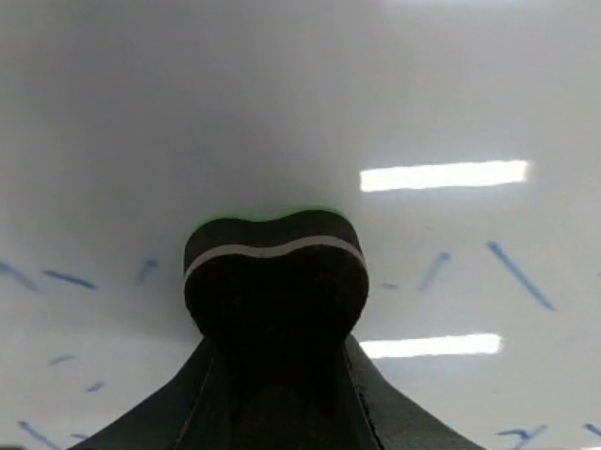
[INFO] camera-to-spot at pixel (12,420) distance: 172 mm
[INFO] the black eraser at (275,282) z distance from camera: 122 mm
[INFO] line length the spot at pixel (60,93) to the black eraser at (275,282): 61 mm
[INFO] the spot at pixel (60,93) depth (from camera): 128 mm
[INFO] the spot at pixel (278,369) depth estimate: 130 mm
